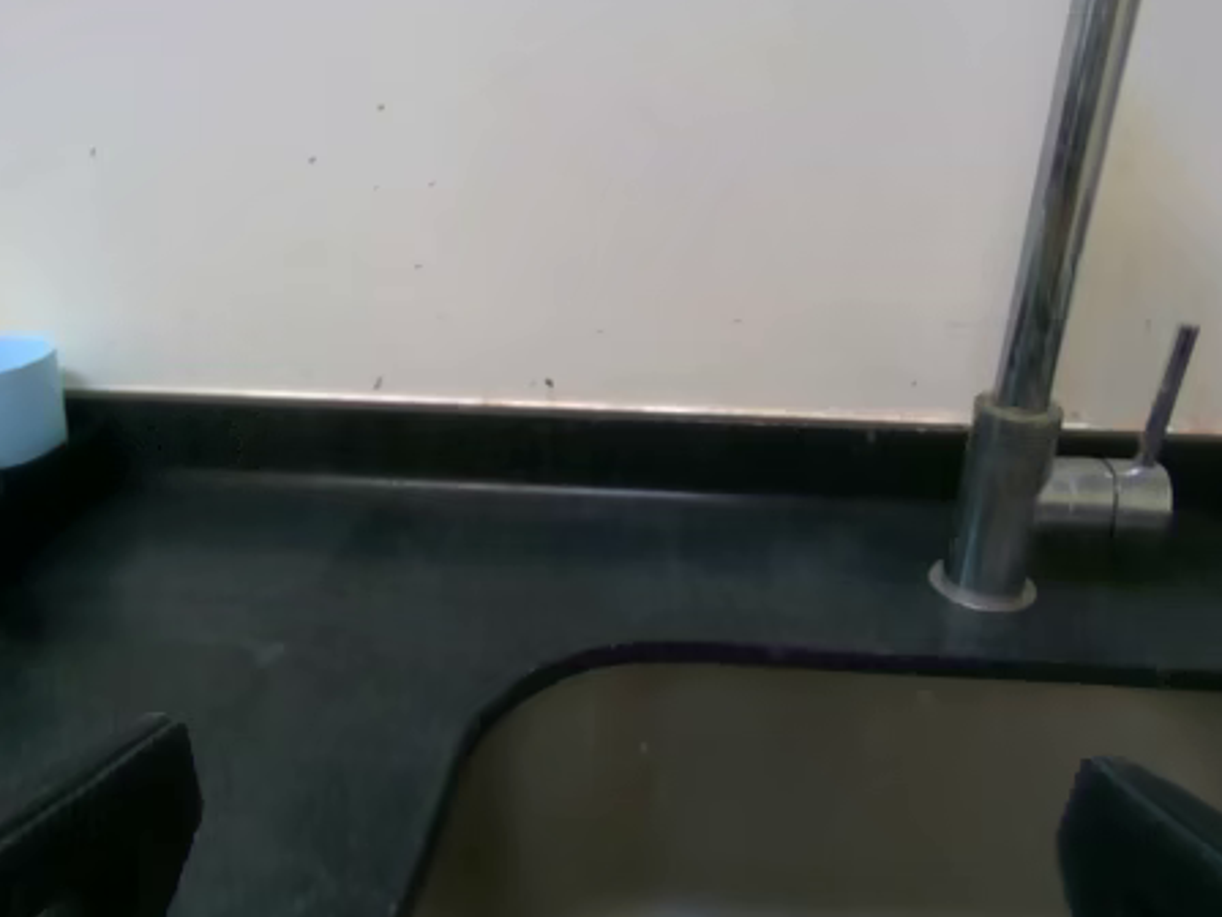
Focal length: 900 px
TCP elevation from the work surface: 167 millimeters
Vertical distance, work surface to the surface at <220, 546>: 0 millimeters
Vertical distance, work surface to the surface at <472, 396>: 52 millimeters
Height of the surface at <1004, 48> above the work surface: 235 millimeters
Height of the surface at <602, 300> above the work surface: 109 millimeters
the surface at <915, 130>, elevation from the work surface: 199 millimeters
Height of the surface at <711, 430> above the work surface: 41 millimeters
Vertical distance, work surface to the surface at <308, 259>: 130 millimeters
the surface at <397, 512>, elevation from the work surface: 0 millimeters
